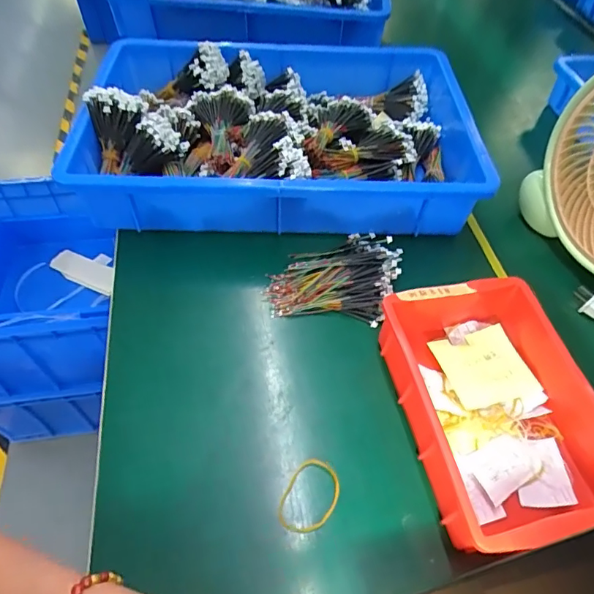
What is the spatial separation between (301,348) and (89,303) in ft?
2.071

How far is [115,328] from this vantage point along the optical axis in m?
0.415

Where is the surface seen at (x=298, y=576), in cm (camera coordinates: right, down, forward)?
(0.1, 19.1, 31.3)

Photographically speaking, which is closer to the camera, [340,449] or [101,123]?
[340,449]

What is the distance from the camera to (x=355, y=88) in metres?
0.654

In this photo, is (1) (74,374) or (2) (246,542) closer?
(2) (246,542)

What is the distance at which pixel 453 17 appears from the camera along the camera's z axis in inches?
40.97

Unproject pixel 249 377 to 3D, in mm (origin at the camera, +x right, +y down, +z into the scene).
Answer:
(-42, 72, 406)

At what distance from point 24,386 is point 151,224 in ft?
1.987

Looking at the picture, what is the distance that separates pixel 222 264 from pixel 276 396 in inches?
6.42

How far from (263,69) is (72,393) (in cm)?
72.9

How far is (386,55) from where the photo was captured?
636mm

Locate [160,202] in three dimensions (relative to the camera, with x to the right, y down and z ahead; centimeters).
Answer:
(-13.8, -9.6, 46.4)

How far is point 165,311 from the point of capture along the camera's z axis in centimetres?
43.7

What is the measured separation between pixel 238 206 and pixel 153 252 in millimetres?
102

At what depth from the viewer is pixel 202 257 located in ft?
1.603

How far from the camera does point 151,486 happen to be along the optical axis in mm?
339

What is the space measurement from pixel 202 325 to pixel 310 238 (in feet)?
0.534

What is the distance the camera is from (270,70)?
2.144 feet

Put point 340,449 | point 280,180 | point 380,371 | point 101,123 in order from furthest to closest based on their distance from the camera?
point 101,123 → point 280,180 → point 380,371 → point 340,449

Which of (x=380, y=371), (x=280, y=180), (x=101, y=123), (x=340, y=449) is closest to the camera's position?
(x=340, y=449)

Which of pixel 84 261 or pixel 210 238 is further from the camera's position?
pixel 84 261

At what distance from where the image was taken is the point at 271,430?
37.7 cm
